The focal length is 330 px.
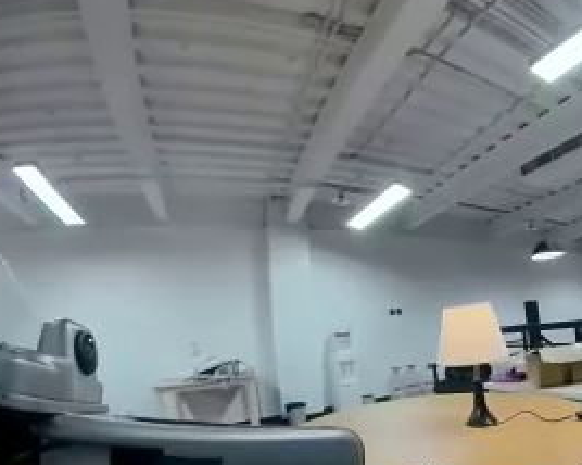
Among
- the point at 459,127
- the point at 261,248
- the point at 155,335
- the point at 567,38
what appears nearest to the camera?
the point at 567,38

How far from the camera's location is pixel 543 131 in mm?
2492

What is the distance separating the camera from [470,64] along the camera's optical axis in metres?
2.178

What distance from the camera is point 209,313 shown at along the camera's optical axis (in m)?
4.248

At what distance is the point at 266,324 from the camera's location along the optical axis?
171.88 inches

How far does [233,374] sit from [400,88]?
3.006m

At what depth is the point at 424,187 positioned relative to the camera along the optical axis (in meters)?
4.325

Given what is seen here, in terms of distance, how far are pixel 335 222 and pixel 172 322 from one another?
2545 mm

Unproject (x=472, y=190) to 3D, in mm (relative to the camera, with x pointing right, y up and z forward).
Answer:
(2086, 590, 3531)

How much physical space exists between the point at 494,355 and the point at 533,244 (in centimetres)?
647.0

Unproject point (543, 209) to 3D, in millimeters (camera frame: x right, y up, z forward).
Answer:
(3837, 550, 4140)

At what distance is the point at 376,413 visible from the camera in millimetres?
1083

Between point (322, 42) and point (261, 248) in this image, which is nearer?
point (322, 42)

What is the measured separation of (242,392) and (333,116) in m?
3.339

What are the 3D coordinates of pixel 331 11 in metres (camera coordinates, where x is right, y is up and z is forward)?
(0.154, 1.386, 1.984)

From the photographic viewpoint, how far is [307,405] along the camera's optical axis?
3958mm

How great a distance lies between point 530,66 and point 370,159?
2.359 metres

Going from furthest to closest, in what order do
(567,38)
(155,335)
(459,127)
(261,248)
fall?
1. (261,248)
2. (155,335)
3. (459,127)
4. (567,38)

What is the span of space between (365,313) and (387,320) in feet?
1.216

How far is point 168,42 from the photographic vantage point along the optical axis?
2257mm

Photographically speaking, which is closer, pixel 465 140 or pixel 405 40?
pixel 405 40

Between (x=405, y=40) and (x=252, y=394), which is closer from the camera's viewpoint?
(x=405, y=40)

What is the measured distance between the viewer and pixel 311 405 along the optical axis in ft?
13.061
